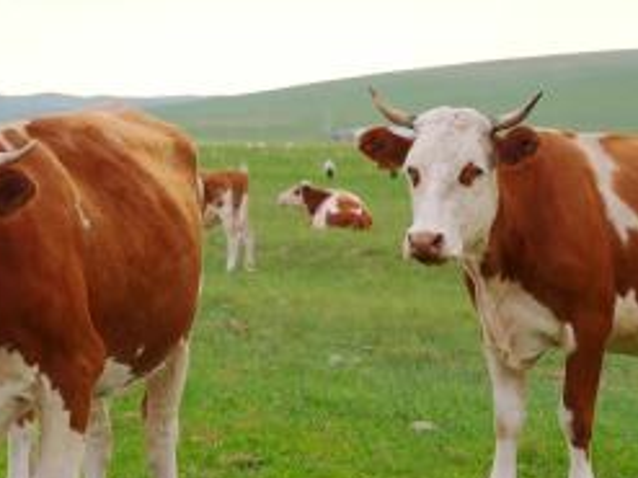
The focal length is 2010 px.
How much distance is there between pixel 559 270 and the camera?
13475 millimetres

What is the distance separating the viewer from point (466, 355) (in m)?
23.7

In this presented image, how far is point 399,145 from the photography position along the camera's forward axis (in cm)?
1417

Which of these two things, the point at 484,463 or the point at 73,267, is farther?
the point at 484,463

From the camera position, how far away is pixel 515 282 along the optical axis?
13.6 meters

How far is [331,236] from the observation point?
41527mm

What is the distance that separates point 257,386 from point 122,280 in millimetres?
8769

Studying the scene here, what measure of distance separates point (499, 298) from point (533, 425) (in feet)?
14.5

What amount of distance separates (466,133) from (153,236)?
2.86 m

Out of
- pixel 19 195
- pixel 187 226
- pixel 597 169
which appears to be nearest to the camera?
pixel 19 195

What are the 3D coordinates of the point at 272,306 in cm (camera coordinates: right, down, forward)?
(-67, 96, 2887)

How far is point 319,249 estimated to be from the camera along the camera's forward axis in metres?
39.4

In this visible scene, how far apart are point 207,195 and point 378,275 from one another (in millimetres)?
3769

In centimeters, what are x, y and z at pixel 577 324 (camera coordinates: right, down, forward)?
(172, 57, 1354)

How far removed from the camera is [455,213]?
13036mm

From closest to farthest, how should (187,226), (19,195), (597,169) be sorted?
(19,195) → (187,226) → (597,169)

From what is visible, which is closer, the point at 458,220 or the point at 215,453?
the point at 458,220

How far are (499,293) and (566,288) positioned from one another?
449 millimetres

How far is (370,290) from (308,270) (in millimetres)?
4694

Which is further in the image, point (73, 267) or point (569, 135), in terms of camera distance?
point (569, 135)

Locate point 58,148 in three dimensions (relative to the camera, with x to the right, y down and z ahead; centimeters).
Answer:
(-145, -50, 1112)

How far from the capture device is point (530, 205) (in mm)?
13541

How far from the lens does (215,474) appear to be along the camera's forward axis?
14779mm
